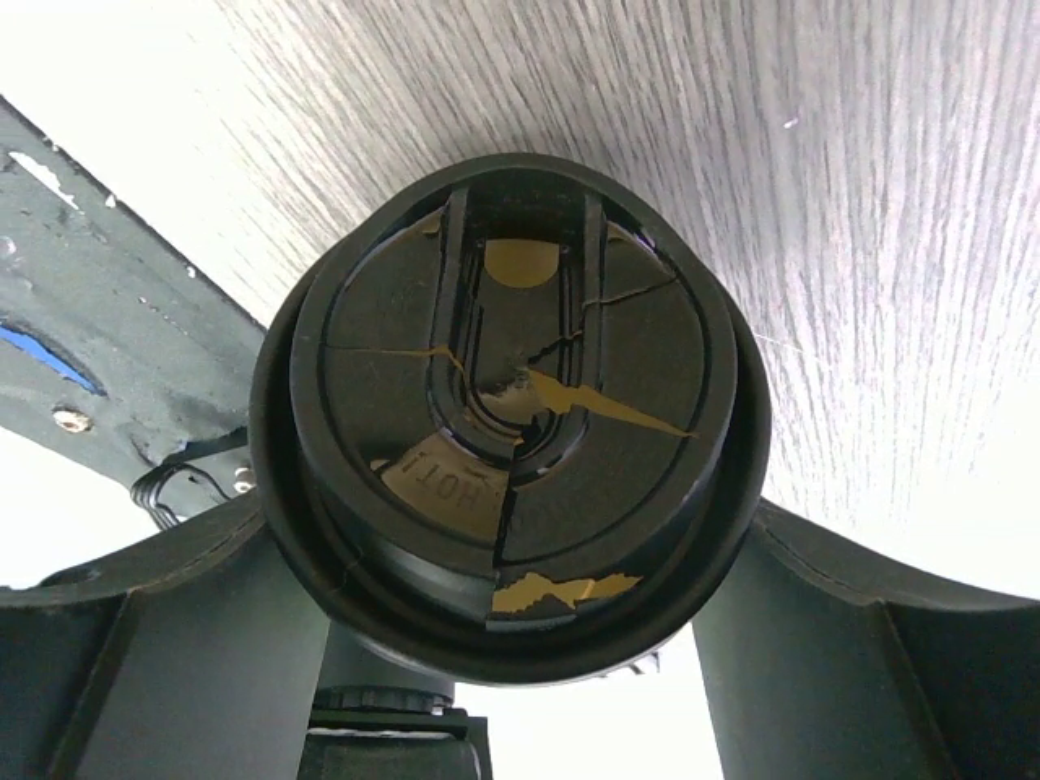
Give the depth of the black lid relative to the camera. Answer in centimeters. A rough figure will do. Approximately 10 cm
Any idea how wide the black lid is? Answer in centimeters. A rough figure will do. Approximately 7 cm
